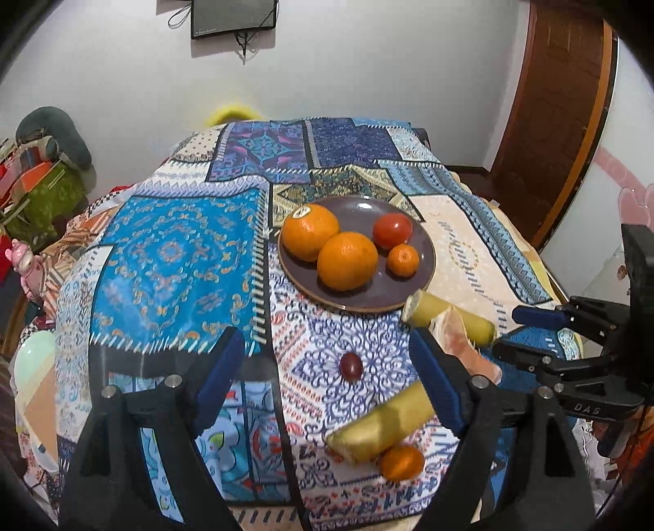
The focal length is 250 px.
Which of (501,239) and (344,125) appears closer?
(501,239)

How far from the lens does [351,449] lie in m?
0.142

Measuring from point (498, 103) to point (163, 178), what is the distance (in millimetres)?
2327

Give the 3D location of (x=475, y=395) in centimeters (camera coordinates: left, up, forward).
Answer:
(-4.8, -4.3, 6.4)

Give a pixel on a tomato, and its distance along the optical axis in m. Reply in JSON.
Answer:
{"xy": [392, 230], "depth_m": 0.290}

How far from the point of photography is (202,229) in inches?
12.27

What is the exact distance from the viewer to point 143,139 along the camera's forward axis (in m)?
0.952

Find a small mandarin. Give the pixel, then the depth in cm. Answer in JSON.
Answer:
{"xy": [402, 461], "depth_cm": 13.3}

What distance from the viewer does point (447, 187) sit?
1.621ft

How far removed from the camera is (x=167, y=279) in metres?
0.249

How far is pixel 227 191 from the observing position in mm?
383

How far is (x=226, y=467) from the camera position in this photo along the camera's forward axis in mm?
135

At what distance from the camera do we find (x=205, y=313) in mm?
237

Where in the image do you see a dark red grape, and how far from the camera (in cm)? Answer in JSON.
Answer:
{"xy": [351, 366], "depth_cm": 20.3}

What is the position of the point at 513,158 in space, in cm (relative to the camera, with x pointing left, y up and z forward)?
(-154.9, 87.3, 154.6)

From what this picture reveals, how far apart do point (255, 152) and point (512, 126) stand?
84.02 inches

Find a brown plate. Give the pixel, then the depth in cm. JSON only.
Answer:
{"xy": [360, 208], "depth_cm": 36.3}

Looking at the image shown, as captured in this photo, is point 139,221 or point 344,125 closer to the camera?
point 139,221

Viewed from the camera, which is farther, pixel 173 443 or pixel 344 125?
pixel 344 125

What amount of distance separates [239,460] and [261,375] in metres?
0.083

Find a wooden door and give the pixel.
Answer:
(548, 106)

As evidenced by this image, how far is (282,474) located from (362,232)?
29.4 centimetres

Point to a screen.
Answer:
(232, 16)
